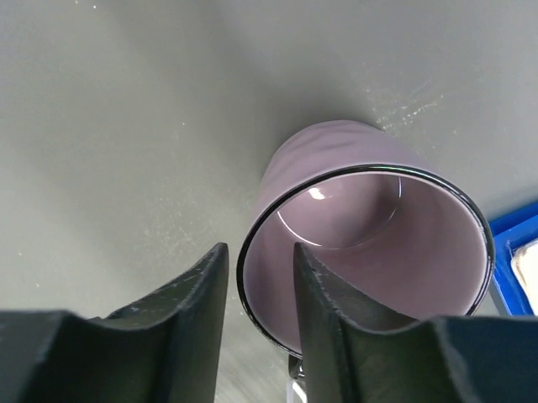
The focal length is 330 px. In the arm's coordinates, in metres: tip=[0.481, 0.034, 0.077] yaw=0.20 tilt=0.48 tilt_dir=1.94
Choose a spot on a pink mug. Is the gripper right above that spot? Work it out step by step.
Pink mug: pixel (346, 192)
Where the gripper would land: (260, 248)
Error right in the image: about 0.043 m
Error up in the image: about 0.012 m
Image right, in the arm's axes = (cos(yaw), sin(yaw)) = (cos(0.20), sin(0.20)) = (0.980, 0.199)
Image up, in the arm's axes = (-sin(yaw), cos(yaw)) = (-0.199, 0.980)
Move = error right * image right + error up * image up = 0.043 * (0.980, 0.199) + 0.012 * (-0.199, 0.980) = (0.040, 0.020) m
Target = tip + move = (0.481, 0.034) + (0.040, 0.020) = (0.521, 0.054) m
Length of the move = sqrt(0.040^2 + 0.020^2) = 0.045 m
Lined up (within 0.02 m)? 0.045 >= 0.02, so no
